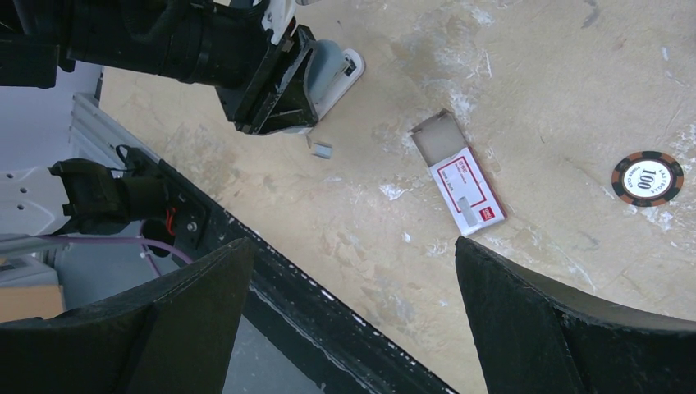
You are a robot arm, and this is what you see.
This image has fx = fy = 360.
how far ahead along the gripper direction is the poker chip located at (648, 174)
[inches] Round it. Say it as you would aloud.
Four inches
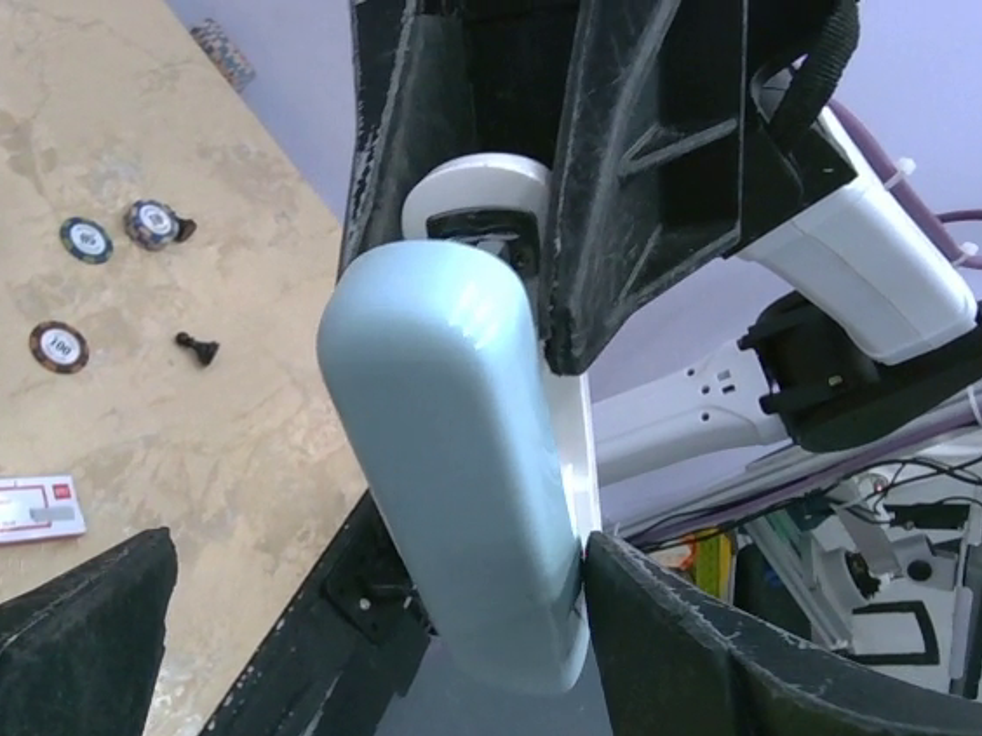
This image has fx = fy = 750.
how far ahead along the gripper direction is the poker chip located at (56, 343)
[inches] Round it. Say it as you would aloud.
Twelve inches
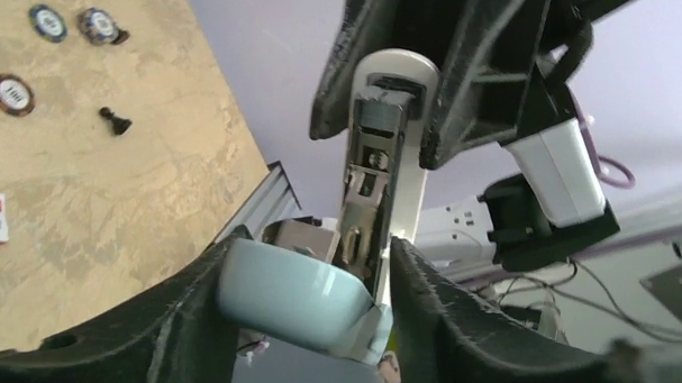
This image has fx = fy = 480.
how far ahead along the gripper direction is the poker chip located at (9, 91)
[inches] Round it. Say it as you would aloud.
Ten inches
